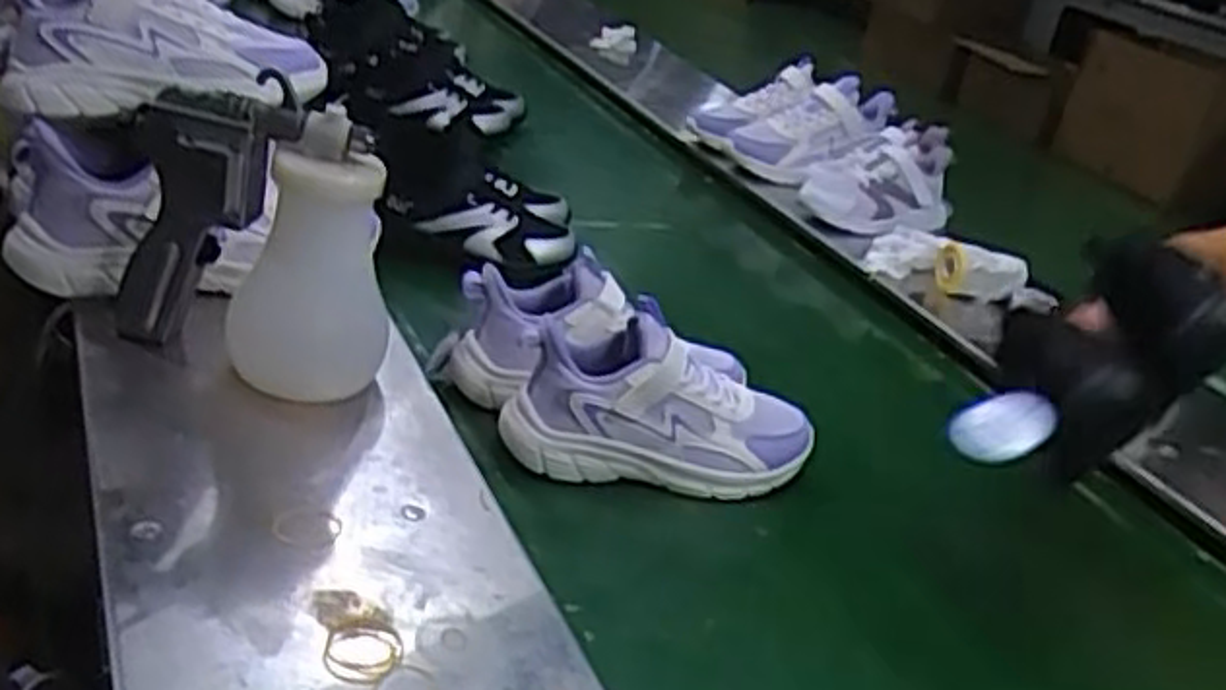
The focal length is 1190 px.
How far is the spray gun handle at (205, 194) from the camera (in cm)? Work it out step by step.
Edges: (180, 89), (156, 346)
Real size ~ 18.0 cm
Apparent size = sqrt((180 - 156)**2 + (346 - 89)**2) = 258 px
Depth = focal length * real size / apparent size = 1190 * 18.0 / 258 = 83.0 cm
